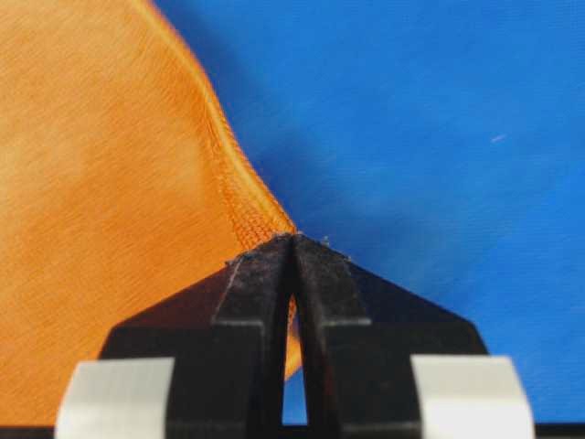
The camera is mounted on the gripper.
Question: please estimate depth for the spot at 23,149
Answer: 20.7 cm

Question: Find the distance between the spot at 336,85 and the camera.
Answer: 22.2 cm

Question: please estimate depth for the spot at 202,32
Answer: 22.9 cm

